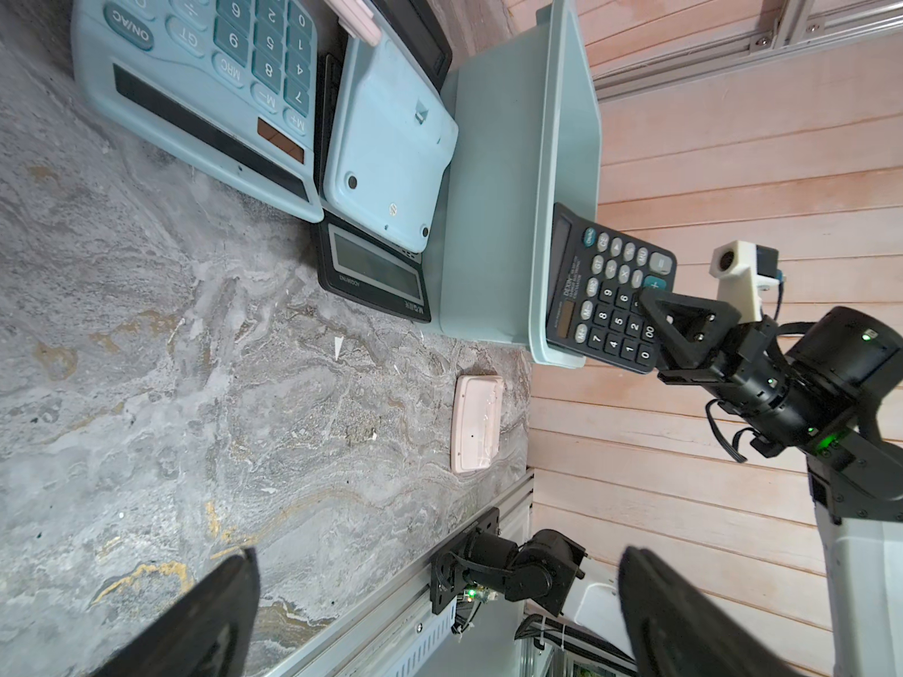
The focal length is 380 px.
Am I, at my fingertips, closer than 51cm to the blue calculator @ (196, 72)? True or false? True.
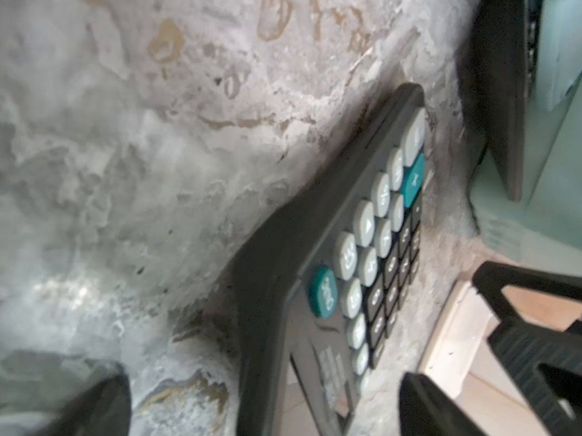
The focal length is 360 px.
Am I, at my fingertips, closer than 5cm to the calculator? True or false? True.
